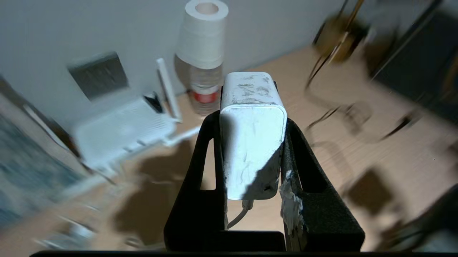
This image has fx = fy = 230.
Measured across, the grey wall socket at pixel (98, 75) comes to 0.092 meters.
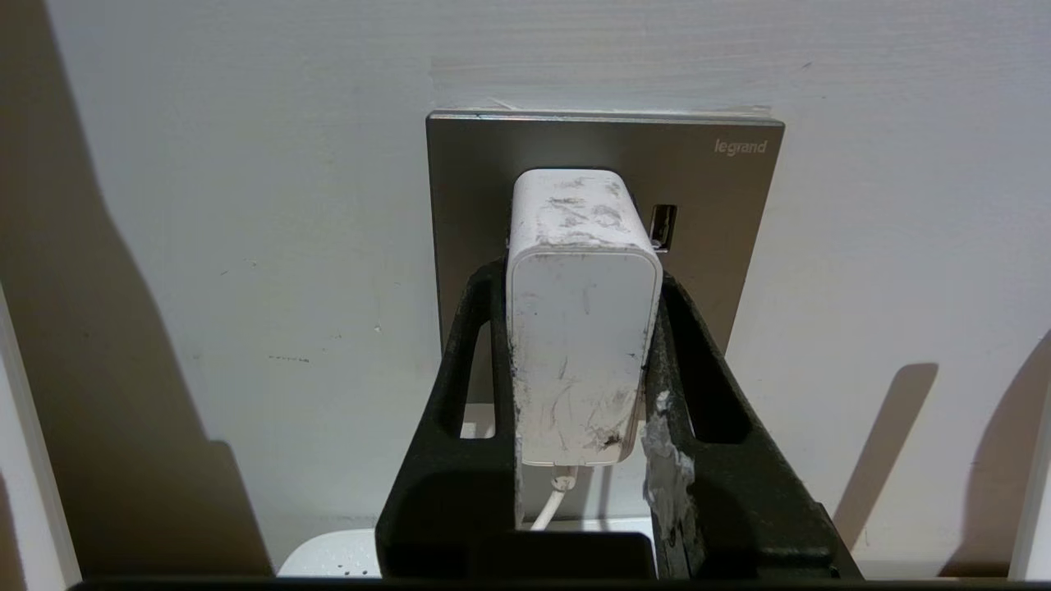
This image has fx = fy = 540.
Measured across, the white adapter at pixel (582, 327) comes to 0.030 meters.
